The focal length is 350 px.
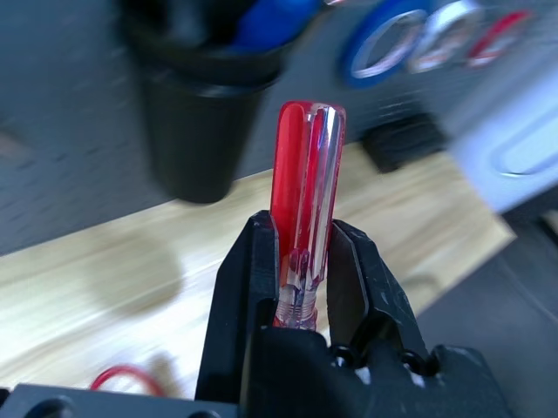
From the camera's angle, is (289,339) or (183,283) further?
(183,283)

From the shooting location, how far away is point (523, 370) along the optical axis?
1137 mm

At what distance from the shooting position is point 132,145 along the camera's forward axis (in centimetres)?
29.7

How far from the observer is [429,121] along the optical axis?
0.648 m

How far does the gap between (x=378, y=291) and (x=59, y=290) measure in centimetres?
39.5

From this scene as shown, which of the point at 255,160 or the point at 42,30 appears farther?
the point at 255,160

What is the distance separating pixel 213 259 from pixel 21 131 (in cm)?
25.6

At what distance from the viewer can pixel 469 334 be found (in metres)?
1.153

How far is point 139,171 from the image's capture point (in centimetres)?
33.4

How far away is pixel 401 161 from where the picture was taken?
584 mm

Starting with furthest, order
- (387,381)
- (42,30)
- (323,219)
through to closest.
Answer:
1. (42,30)
2. (323,219)
3. (387,381)

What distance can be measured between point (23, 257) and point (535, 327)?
1.550 meters

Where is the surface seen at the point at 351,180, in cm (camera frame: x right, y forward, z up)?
(12.5, 56.5, 5.1)

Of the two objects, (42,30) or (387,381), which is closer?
(387,381)

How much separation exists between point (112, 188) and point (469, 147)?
979 mm

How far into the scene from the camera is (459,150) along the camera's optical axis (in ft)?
3.285

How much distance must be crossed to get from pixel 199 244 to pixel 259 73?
0.315 metres

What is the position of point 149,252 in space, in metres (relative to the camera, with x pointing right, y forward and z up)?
(-0.155, 0.422, -0.050)

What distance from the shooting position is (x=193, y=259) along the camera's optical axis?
431 millimetres

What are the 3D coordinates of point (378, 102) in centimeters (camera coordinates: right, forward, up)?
(16.5, 54.8, 17.6)

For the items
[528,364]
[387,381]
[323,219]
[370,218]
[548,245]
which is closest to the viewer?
[387,381]

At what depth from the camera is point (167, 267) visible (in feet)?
1.371

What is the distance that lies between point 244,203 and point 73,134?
0.868 ft
